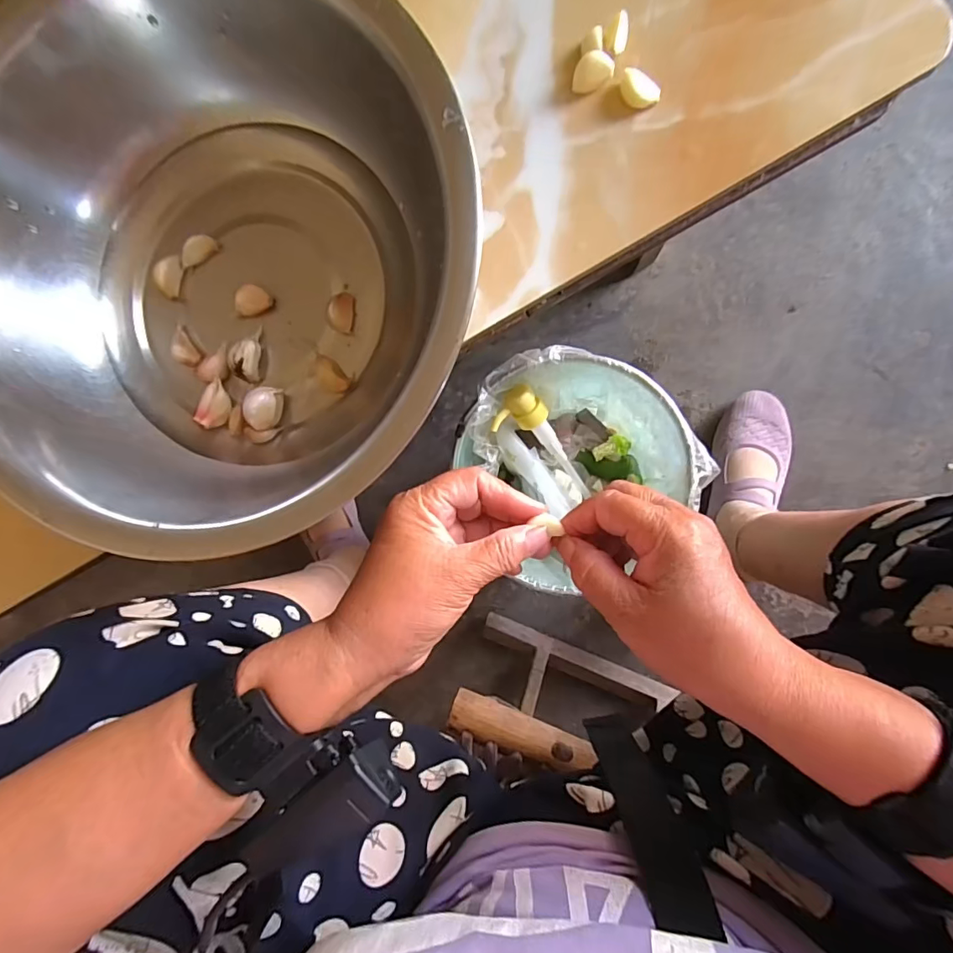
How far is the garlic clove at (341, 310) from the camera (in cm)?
30.1
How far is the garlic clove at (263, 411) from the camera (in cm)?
30.0
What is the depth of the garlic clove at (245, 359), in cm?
30.5
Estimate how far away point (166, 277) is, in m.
0.307
